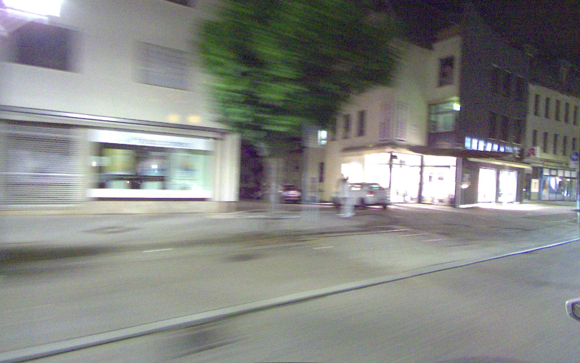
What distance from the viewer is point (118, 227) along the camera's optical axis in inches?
295

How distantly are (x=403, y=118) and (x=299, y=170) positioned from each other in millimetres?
20463

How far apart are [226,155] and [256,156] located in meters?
43.0

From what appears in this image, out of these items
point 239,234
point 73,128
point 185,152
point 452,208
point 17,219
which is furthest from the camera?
point 452,208

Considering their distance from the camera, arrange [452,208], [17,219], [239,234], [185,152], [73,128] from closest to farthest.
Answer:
[239,234]
[17,219]
[73,128]
[185,152]
[452,208]

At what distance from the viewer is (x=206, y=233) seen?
717 centimetres

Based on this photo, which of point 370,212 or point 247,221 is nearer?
point 247,221

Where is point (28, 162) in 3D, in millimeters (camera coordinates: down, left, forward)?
(-692, 9018, 10157)

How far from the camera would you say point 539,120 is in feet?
87.8

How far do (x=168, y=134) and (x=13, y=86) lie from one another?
14.3ft

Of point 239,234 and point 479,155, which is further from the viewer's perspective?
point 479,155

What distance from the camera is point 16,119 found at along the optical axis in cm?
895

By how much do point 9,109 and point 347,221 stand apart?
35.0 ft

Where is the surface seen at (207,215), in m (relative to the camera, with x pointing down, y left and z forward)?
(1.03, 2.87, 10.08)

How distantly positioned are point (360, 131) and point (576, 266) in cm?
1799

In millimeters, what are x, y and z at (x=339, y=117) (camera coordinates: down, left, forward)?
(-1460, -1077, 6820)

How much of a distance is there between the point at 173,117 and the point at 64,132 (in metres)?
3.31

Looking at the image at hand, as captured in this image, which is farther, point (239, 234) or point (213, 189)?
point (213, 189)

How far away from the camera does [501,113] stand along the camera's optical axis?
2186 cm

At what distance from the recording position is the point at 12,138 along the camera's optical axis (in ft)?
29.4

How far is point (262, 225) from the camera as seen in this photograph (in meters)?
8.51

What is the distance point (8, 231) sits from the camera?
6.53 metres

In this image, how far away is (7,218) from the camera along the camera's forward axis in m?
7.87
